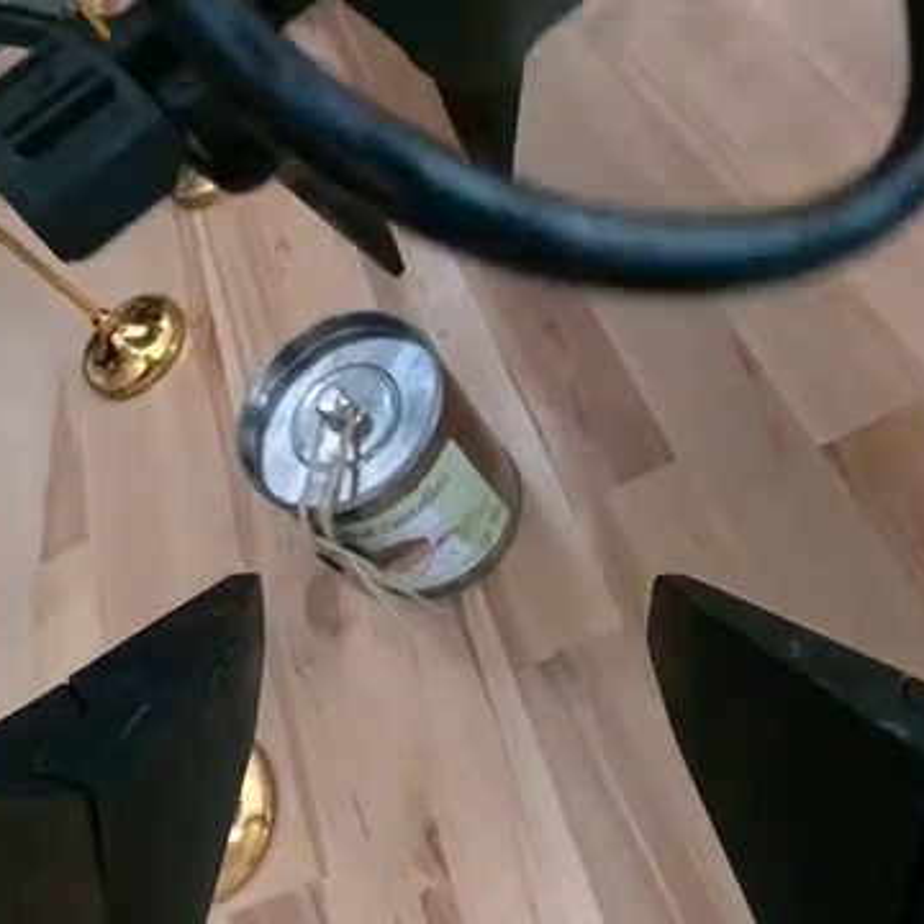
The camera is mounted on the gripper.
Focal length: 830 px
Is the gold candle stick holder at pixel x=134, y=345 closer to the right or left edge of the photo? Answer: left
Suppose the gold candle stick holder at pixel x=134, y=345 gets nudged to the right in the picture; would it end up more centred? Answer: yes
